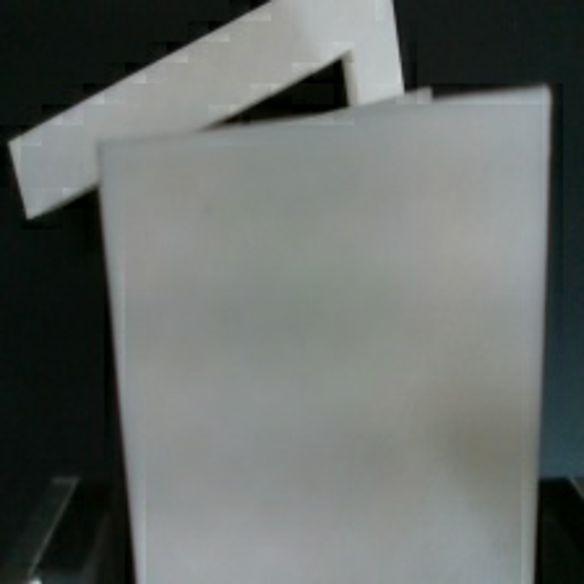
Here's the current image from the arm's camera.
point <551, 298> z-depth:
22.8 centimeters
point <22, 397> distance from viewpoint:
22.5 centimeters
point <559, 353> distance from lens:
23.2 centimeters
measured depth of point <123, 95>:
18.0 centimeters
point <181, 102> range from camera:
18.2 centimeters
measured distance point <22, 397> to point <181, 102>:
13.4 centimeters
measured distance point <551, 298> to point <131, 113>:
22.3 centimeters
